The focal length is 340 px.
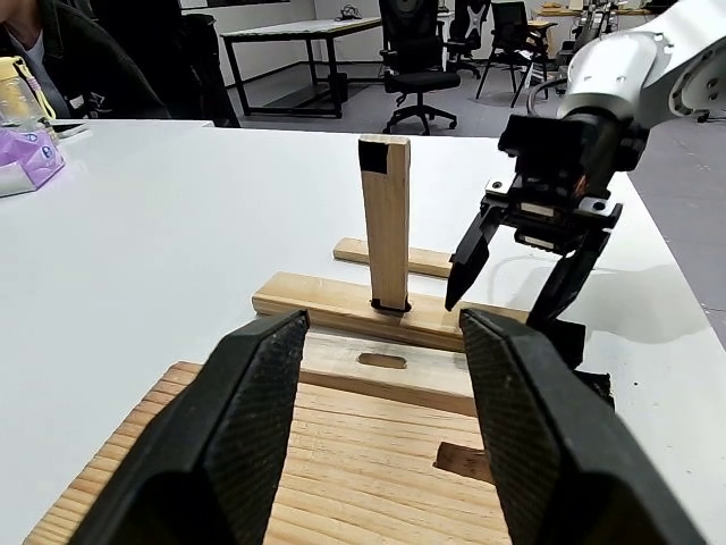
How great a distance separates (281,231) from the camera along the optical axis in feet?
1.271

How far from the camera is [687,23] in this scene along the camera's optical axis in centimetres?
20.9

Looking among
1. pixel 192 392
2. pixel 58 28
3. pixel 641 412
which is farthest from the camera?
pixel 58 28

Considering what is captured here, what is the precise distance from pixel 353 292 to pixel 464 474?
15.2 centimetres

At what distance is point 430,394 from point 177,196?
17.58 inches

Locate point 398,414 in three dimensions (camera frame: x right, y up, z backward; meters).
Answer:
(0.014, -0.066, -0.188)

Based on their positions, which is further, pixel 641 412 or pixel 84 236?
pixel 84 236

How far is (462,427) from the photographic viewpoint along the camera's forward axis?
182 mm

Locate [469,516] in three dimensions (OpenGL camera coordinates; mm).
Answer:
(42, -97, -151)

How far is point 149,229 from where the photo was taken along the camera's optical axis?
405 millimetres

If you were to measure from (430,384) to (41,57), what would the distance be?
1263 millimetres

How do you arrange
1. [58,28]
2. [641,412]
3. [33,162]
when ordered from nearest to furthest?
[641,412]
[33,162]
[58,28]

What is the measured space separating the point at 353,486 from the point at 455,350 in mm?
116

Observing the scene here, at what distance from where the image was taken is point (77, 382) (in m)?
0.243

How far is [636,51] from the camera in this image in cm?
21.0

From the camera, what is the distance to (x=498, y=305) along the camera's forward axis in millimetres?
285

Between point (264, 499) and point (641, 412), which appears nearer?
point (264, 499)

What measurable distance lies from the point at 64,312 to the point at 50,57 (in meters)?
0.999

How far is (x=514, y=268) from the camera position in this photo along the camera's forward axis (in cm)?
32.0

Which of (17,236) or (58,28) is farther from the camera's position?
(58,28)

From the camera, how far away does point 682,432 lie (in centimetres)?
19.6

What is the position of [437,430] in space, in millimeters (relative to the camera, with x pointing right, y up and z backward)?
(33, -72, -181)

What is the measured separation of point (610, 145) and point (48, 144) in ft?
2.453
